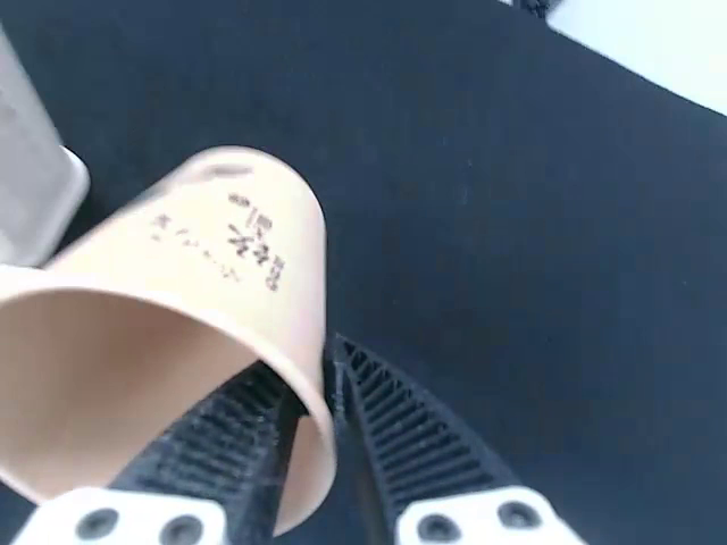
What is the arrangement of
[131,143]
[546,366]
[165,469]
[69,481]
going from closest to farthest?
[165,469]
[69,481]
[131,143]
[546,366]

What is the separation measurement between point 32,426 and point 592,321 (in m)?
0.329

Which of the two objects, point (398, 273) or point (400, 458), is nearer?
point (400, 458)

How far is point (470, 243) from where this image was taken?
33.7cm

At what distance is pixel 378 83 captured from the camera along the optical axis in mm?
337

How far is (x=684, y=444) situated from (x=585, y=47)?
296mm

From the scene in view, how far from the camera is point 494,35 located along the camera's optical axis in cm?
37.0

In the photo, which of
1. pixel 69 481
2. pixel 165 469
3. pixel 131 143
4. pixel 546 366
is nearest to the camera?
pixel 165 469

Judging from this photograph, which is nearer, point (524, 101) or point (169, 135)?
point (169, 135)

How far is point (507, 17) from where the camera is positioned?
37.6 cm

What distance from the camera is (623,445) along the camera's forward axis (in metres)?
0.343

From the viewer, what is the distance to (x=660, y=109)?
1.324 feet

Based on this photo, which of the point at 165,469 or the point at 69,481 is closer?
the point at 165,469

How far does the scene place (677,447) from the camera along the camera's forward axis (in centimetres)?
35.6

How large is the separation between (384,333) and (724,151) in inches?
12.90

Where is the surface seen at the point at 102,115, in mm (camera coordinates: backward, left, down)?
(-286, 140, -83)

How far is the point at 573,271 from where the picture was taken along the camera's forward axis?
0.355 m

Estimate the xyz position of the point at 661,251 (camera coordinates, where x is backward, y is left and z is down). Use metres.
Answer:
(-0.380, -0.223, -0.011)

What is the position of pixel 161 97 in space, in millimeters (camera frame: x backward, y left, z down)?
(-297, 112, -97)

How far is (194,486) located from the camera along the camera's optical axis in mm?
85

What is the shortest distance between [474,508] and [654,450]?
339 millimetres

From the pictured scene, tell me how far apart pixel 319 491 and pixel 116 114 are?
9.78 inches

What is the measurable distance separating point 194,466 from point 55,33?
29.1cm
